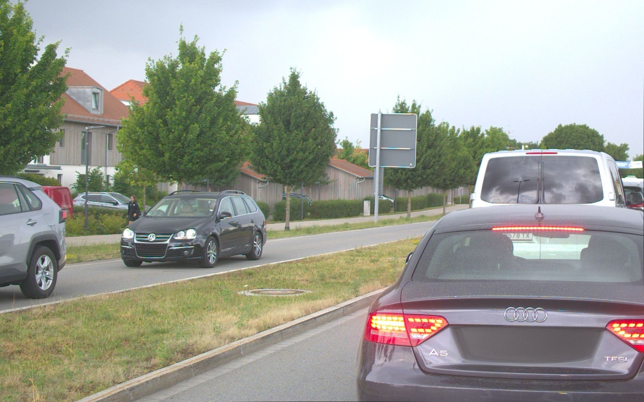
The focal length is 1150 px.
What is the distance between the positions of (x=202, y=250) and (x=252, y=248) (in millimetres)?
2068

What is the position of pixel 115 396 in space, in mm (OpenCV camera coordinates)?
(-1407, 1369, 7911)

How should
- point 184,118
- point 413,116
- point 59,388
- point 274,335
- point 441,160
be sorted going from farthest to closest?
point 441,160
point 413,116
point 184,118
point 274,335
point 59,388

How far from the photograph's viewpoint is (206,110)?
3837cm

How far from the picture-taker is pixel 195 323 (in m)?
12.1

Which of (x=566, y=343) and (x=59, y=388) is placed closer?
(x=566, y=343)

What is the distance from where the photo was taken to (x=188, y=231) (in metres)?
21.3

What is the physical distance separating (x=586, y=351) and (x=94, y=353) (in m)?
5.66

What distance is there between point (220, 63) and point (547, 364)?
1358 inches

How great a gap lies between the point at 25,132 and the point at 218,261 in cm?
761

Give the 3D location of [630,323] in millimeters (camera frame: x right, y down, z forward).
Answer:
(1356, 550, 5015)

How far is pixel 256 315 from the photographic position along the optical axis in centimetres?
1228

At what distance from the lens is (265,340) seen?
10.7 meters

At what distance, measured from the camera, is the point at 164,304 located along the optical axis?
14.0 metres

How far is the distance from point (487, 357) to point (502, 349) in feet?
0.36

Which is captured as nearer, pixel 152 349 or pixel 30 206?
pixel 152 349

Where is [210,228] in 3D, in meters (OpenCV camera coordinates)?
(-2.05, 0.58, 21.54)

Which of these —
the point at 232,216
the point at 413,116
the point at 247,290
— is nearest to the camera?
the point at 247,290

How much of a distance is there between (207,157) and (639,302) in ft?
110

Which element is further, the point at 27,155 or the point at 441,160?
the point at 441,160

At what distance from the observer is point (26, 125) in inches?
1053

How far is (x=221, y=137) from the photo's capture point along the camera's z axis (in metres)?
38.2

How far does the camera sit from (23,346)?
33.1ft
